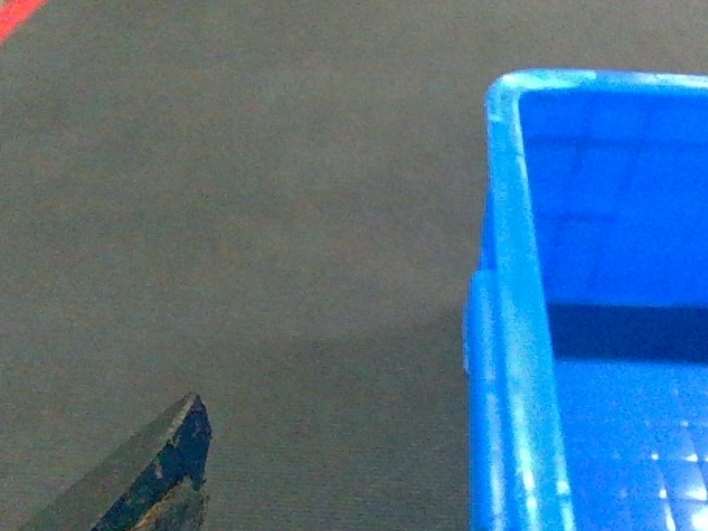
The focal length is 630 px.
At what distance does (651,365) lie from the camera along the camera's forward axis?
368mm

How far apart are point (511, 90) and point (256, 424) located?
0.758ft

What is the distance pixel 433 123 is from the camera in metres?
0.592

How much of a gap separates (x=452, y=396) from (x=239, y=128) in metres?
0.348

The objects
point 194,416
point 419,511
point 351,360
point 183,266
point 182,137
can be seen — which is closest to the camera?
point 194,416

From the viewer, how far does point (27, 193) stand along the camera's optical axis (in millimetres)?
538

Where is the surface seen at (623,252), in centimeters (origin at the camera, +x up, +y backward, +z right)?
(0.8, -35.2, 15.7)

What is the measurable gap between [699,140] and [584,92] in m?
0.066

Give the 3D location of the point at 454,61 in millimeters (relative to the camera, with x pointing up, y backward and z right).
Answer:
(222, -677, 109)

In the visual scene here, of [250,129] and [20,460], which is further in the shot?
[250,129]

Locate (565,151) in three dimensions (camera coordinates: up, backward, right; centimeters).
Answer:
(5.8, -30.7, 10.6)

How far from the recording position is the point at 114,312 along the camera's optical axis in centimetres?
43.9

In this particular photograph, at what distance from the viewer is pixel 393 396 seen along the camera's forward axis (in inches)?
14.77

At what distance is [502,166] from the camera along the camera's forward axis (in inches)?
10.03

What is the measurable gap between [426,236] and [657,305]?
0.174 meters

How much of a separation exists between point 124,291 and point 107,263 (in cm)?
3.6

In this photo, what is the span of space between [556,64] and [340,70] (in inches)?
9.18

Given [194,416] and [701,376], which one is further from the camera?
[701,376]

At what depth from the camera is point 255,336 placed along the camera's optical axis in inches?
16.41

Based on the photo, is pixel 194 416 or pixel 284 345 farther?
pixel 284 345

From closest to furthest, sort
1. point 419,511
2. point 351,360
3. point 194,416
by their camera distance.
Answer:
point 194,416, point 419,511, point 351,360

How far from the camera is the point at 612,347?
379 mm

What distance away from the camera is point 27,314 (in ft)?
1.450
